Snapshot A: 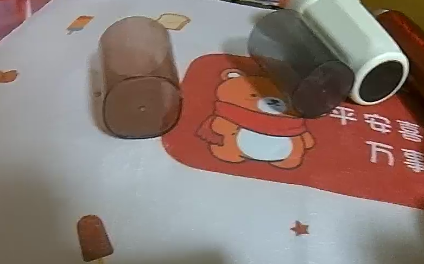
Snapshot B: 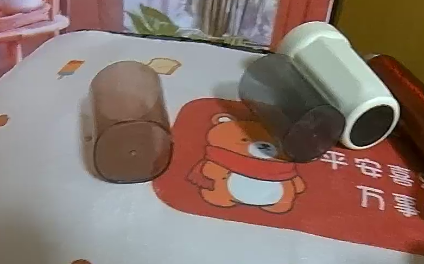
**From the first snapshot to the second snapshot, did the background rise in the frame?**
no

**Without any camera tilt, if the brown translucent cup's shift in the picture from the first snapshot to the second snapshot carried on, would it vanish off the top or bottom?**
bottom

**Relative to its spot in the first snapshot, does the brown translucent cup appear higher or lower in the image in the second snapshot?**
lower

